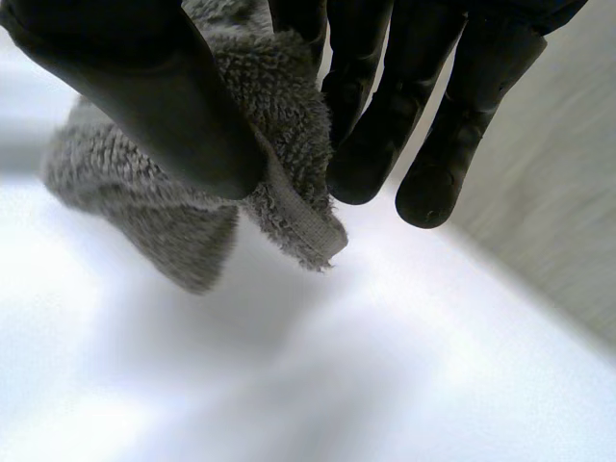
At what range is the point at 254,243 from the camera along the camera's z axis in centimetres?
37.0

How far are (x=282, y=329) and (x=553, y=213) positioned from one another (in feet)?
1.415

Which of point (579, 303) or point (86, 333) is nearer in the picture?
point (86, 333)

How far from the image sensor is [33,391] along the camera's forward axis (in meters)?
0.212

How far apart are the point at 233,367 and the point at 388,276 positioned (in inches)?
8.56

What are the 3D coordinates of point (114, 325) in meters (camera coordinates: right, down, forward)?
(-0.128, 0.066, 0.254)

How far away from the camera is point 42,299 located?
9.92 inches

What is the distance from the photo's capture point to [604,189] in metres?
0.473

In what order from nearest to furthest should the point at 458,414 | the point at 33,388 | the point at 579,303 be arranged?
1. the point at 33,388
2. the point at 458,414
3. the point at 579,303

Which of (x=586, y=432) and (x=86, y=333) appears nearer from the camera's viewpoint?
(x=86, y=333)

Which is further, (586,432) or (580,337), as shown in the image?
(580,337)

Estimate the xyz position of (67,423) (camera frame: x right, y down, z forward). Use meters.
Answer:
(-0.129, 0.106, 0.204)

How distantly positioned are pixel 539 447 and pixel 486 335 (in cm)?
11.6

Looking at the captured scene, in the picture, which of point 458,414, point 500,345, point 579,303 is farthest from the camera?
point 579,303

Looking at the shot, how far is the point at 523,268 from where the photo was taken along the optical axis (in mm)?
554

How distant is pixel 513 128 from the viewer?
0.542 m

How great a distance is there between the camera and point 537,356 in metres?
0.410

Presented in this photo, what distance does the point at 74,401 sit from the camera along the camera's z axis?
21.3 cm

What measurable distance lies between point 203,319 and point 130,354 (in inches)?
2.21

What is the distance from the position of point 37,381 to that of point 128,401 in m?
0.053

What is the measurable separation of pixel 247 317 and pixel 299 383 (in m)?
0.065

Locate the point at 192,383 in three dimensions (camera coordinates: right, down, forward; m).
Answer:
(-0.072, 0.100, 0.241)

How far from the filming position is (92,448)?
0.648 feet
